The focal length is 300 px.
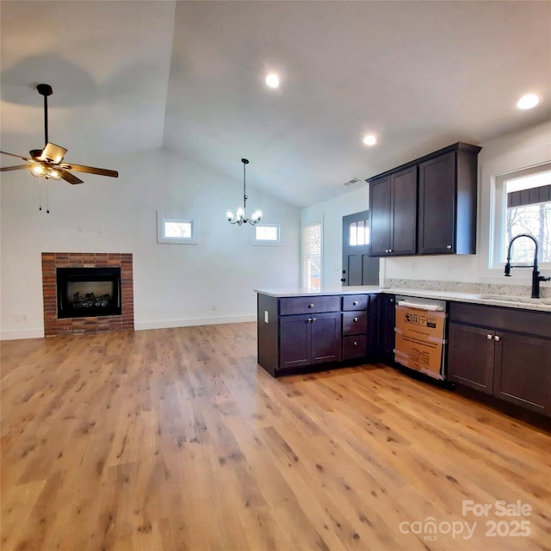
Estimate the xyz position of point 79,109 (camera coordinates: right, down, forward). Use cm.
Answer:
(-242, -205, 371)

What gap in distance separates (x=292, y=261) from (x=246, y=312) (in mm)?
1603

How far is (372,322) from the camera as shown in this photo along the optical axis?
3748 millimetres

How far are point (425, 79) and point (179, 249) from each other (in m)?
4.85

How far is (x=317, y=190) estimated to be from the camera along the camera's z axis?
5.73 meters

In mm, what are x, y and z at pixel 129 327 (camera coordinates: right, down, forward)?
(-2787, 995, 5738)

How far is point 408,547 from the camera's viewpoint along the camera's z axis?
1333 mm

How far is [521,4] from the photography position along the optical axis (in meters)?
1.93

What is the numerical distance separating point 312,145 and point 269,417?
3.53 metres

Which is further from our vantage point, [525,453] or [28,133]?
[28,133]

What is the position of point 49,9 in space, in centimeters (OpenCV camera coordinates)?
(-169, -199, 225)

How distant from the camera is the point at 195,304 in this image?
6195mm

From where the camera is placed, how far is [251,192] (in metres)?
6.57

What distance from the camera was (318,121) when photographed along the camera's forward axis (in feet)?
12.0

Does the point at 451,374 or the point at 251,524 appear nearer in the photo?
the point at 251,524

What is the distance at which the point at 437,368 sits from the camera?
118 inches

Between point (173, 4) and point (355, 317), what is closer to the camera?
point (173, 4)

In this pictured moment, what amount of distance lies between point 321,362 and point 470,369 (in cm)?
146

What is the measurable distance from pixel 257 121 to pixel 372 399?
3610 millimetres

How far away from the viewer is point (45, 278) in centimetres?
521

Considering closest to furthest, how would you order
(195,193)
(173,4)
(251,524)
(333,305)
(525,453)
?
(251,524) < (525,453) < (173,4) < (333,305) < (195,193)

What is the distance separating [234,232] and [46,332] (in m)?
3.87

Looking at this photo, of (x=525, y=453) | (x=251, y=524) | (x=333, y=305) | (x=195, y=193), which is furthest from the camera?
(x=195, y=193)
